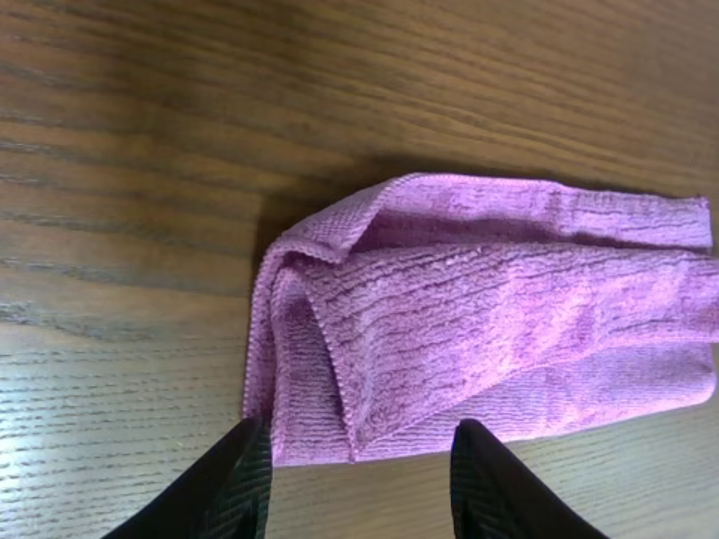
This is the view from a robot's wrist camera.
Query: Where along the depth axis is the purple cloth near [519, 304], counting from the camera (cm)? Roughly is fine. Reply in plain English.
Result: Roughly 22 centimetres from the viewpoint.
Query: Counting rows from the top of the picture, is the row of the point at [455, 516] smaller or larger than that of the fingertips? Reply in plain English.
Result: The row number is larger for the point at [455, 516].
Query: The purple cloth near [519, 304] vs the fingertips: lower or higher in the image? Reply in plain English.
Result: The purple cloth near [519, 304] is higher in the image.
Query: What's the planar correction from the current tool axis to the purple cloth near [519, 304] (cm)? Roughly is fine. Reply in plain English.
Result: Move 7 centimetres right and 4 centimetres down.
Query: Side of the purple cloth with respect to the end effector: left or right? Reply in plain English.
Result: Right, judging by the image.
